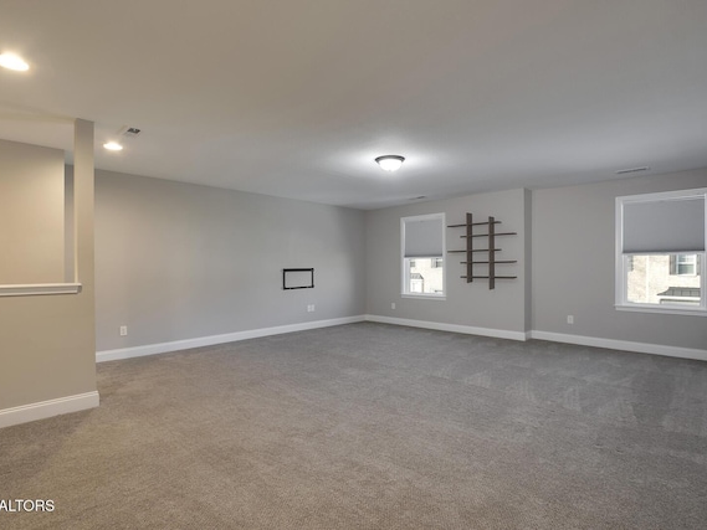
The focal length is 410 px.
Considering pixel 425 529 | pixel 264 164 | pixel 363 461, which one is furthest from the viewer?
pixel 264 164

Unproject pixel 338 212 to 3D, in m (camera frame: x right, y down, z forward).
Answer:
(-0.30, -1.03, 8.09)

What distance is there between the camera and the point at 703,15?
6.69 ft

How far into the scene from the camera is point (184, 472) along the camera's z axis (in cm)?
229

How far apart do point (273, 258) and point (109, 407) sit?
150 inches

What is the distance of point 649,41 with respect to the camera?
2.27 metres

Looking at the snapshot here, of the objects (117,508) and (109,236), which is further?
(109,236)

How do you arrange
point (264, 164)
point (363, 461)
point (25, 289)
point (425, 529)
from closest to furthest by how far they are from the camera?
1. point (425, 529)
2. point (363, 461)
3. point (25, 289)
4. point (264, 164)

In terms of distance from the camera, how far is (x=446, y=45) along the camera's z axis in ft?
7.43

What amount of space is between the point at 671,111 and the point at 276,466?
3.86 m

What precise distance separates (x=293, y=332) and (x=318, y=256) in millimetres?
1506

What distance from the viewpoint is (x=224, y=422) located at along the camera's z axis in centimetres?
303

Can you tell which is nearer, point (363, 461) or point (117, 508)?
point (117, 508)

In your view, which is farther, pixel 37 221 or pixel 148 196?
pixel 148 196

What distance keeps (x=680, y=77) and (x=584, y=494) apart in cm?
261

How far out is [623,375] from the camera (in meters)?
4.45

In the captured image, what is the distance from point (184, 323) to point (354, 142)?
141 inches

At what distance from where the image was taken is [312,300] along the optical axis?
24.7ft

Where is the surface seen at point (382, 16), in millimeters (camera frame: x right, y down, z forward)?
(138, -1209, 1995)

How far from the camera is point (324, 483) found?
2193 millimetres

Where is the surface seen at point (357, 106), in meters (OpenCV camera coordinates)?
(0.03, -1.20, 3.10)

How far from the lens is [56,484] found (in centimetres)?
214

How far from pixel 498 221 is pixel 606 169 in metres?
1.78
